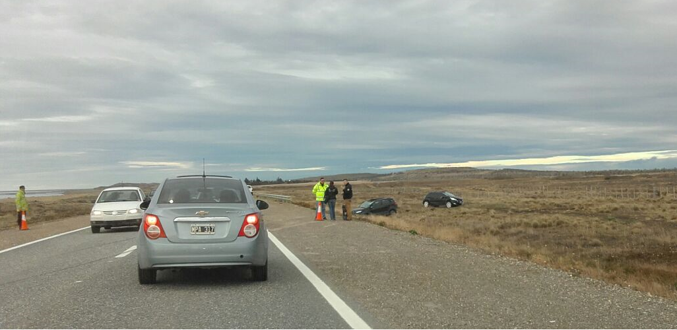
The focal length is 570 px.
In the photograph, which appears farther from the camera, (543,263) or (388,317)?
(543,263)

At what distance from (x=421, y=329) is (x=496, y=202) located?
5436cm

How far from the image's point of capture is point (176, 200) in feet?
27.9

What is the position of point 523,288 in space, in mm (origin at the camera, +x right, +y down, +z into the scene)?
(2548, 1694, 7891)

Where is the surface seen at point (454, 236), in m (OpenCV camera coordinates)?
(3.55, 2.18, 17.45)

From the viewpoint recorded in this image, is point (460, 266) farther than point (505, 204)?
No

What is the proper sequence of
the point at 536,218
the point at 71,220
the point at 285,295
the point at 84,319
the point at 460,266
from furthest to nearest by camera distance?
the point at 536,218 → the point at 71,220 → the point at 460,266 → the point at 285,295 → the point at 84,319

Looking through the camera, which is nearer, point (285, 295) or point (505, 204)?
point (285, 295)

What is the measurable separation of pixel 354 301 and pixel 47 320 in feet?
11.1

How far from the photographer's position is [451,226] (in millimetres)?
29391

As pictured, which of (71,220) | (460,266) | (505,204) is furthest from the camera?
(505,204)

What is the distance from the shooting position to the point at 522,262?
1089 cm

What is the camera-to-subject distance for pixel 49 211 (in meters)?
42.5

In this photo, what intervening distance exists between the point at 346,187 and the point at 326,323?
17999 millimetres

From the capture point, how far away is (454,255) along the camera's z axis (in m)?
11.9

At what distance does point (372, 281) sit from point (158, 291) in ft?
9.91

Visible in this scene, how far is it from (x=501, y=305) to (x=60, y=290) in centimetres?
590

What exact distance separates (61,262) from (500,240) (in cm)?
1507

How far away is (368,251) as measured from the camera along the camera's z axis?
12.5 m

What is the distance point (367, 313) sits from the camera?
6293 mm

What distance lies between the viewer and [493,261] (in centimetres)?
1091

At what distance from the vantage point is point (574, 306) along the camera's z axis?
6629mm

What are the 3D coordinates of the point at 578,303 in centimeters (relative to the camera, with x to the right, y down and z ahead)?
(284, 164, 678)
